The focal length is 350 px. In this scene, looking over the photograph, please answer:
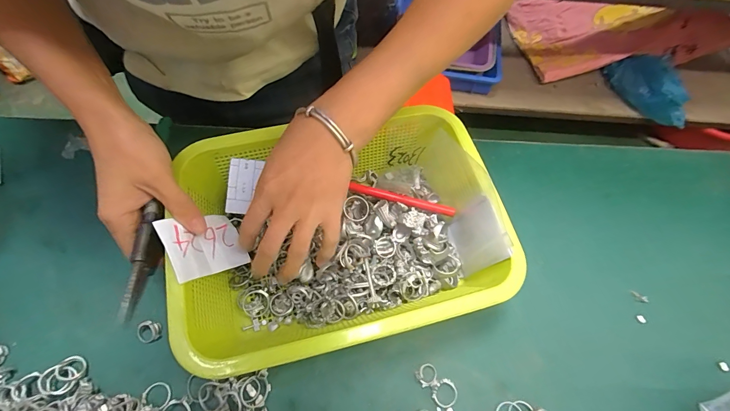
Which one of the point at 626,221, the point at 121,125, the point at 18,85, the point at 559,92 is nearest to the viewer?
the point at 121,125

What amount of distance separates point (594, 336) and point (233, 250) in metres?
0.342

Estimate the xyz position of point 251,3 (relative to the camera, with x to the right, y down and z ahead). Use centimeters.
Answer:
(-7.9, -13.9, 23.9)

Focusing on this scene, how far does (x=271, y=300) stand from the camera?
30.7 cm

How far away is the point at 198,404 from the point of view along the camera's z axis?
28.1cm

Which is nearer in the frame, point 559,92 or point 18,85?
point 559,92

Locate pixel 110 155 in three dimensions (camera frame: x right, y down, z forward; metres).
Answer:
(-0.183, -0.036, 0.249)

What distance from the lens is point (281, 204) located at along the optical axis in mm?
264

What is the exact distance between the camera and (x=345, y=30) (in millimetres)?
446

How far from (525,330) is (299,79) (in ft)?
1.292

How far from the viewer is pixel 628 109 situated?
1.137 m

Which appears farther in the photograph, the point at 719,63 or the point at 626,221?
the point at 719,63

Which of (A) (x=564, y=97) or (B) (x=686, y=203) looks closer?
(B) (x=686, y=203)

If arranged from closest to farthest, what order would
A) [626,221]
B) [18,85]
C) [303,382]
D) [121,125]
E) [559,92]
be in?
1. [121,125]
2. [303,382]
3. [626,221]
4. [559,92]
5. [18,85]

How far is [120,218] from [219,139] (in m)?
0.099

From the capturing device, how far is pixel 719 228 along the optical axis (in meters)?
0.369

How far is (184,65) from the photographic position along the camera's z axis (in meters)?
0.393

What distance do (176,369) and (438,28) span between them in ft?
1.159

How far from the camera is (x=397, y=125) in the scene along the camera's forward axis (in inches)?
13.66

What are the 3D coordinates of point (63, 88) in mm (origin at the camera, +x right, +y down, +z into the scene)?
(-220, -85, 253)

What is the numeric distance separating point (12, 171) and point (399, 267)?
415 millimetres

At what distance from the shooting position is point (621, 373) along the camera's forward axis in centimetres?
31.0

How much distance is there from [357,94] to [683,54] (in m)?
1.449
